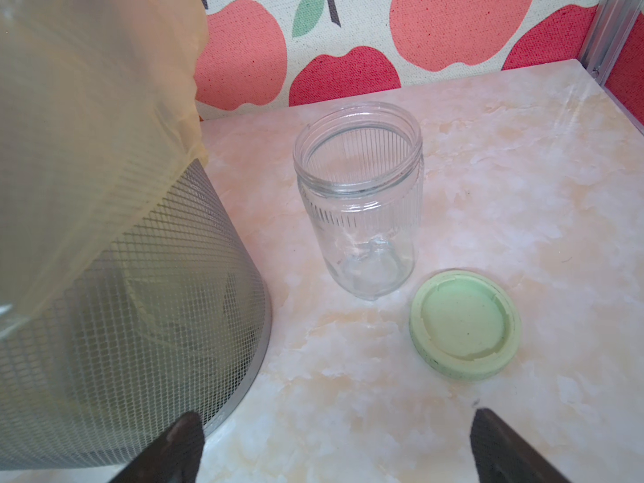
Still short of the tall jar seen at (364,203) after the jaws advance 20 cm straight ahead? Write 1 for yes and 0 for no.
0

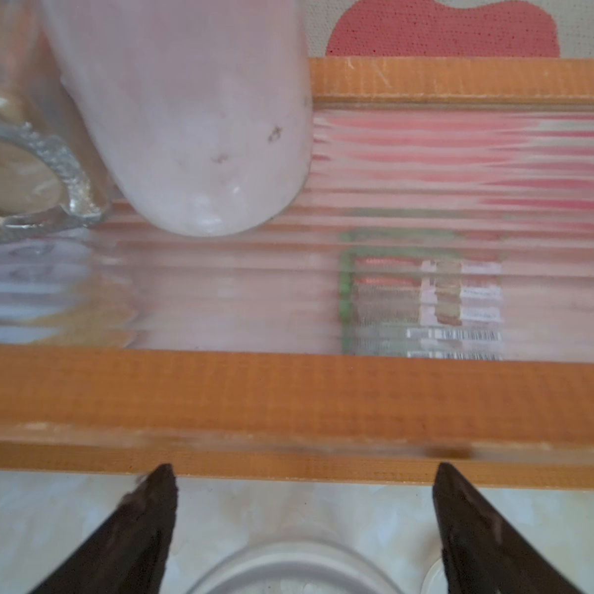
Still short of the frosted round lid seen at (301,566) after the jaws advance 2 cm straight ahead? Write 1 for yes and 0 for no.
1

